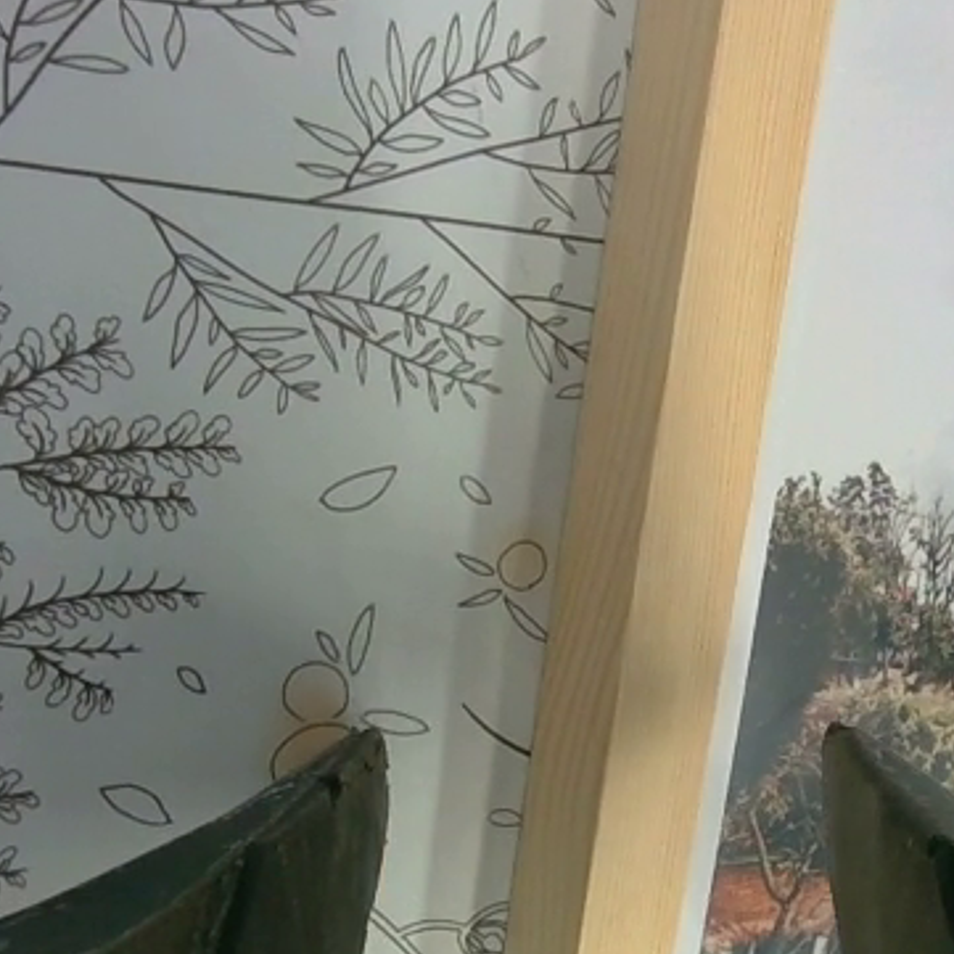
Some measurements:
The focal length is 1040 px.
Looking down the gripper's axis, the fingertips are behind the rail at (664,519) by 3cm.
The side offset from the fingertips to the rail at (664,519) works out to 1cm to the right.
